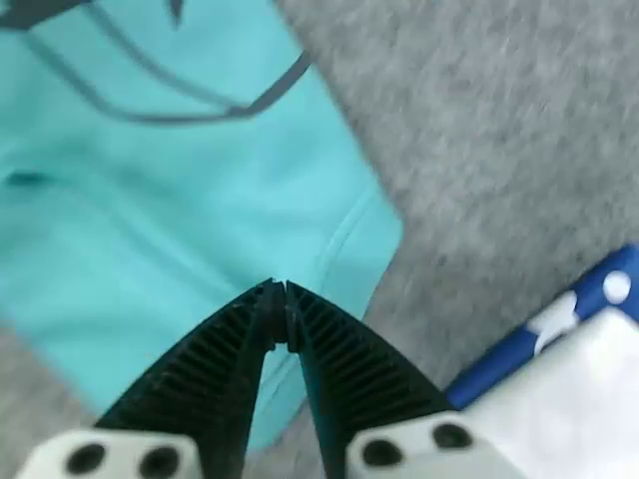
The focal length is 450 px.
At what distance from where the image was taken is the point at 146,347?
14.9 centimetres

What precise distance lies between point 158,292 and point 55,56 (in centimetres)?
7.8

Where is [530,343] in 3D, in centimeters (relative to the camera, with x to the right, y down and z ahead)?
(9.0, 4.6, 18.9)

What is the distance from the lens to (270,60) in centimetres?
14.5

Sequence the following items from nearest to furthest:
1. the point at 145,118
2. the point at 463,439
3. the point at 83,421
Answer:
the point at 463,439 < the point at 145,118 < the point at 83,421

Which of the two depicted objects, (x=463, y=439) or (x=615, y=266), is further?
(x=615, y=266)

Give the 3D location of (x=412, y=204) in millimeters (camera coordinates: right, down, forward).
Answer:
(39, -12, 178)

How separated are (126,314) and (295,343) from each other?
2.44 inches

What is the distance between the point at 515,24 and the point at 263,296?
132mm

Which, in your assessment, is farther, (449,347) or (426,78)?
(449,347)

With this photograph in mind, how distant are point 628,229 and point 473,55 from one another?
0.341 feet

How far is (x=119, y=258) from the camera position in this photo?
0.146 meters

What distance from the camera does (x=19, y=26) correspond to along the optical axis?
0.438 ft

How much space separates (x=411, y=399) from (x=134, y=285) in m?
0.098

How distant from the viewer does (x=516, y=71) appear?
0.168 metres

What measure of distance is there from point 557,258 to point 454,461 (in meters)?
0.149

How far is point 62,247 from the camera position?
0.143 meters

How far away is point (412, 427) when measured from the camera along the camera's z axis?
78 millimetres

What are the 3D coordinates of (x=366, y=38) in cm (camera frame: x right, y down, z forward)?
(1.8, -6.8, 15.8)

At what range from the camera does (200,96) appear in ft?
0.467

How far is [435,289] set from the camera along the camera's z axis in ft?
0.625

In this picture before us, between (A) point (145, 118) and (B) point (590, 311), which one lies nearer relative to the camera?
(A) point (145, 118)

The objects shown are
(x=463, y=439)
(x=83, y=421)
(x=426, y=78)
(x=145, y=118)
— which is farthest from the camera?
(x=83, y=421)
